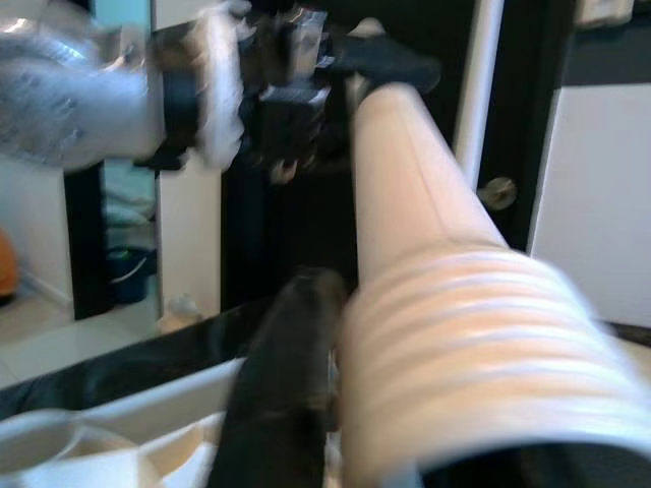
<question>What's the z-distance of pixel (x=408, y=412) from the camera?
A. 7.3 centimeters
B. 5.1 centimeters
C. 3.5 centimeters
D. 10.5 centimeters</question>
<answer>A</answer>
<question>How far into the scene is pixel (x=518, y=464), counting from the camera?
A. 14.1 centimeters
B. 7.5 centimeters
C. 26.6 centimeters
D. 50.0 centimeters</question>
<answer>B</answer>
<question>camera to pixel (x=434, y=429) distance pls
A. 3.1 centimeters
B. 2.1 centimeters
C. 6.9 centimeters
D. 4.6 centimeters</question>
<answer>C</answer>
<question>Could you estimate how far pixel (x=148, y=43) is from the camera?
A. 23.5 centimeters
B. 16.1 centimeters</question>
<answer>B</answer>
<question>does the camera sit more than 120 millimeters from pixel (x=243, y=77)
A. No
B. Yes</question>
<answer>B</answer>
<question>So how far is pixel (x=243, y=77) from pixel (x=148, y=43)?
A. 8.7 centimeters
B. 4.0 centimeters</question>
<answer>B</answer>
